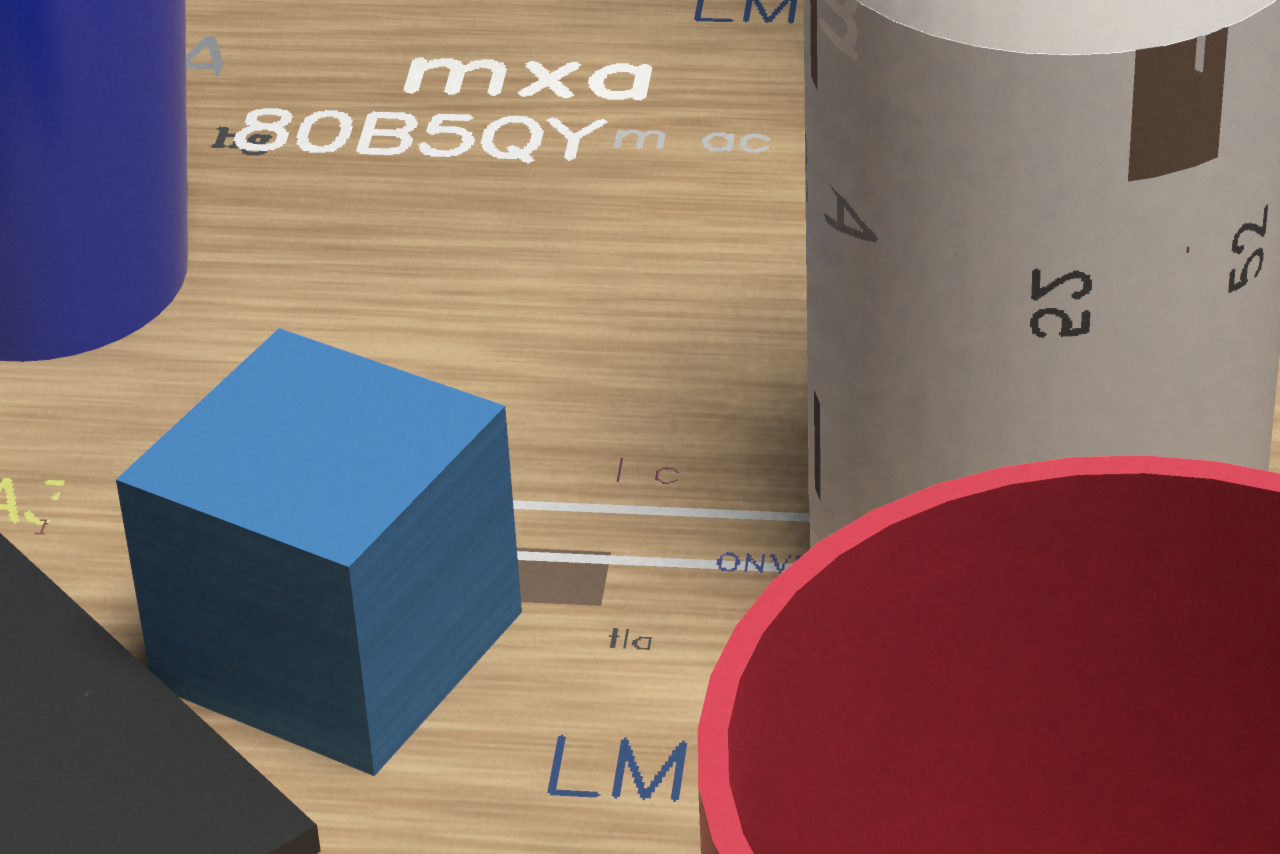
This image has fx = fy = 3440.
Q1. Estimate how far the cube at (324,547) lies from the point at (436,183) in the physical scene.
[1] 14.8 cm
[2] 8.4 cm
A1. 1

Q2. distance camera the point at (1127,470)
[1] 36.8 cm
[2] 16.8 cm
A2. 1

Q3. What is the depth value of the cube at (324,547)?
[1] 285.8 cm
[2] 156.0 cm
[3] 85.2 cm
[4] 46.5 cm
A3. 4

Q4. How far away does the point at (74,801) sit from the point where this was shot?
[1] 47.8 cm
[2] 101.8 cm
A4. 1

